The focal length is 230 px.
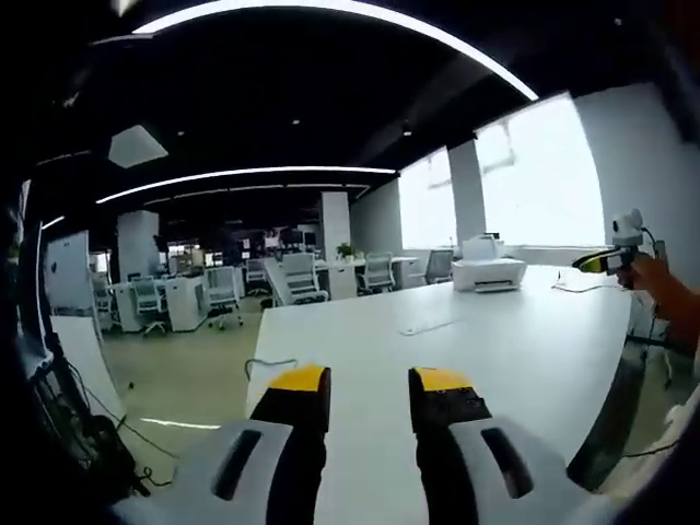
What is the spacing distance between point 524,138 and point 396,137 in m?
1.977

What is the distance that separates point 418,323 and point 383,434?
0.527 meters

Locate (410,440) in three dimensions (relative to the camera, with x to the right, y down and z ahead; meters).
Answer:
(0.065, 0.257, 0.253)

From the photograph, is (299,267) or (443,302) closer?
(443,302)

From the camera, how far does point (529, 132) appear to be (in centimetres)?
194.5

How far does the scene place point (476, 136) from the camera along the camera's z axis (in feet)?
9.057

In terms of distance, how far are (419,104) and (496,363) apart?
2.924 m

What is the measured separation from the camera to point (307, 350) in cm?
60.5

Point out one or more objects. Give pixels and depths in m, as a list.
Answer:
- white worktop (525, 350): 0.443 m

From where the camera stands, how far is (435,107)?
2.378 metres

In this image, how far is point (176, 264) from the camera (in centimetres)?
413.8

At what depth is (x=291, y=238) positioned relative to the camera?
553.7 centimetres

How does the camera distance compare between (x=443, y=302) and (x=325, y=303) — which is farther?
(x=325, y=303)

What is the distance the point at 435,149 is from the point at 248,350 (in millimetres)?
4141

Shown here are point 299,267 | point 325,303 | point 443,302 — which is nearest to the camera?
point 443,302

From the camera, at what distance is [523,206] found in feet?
7.500

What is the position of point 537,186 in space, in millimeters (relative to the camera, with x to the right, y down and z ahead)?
(2031, -891, 2051)

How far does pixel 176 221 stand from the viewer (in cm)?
417.3
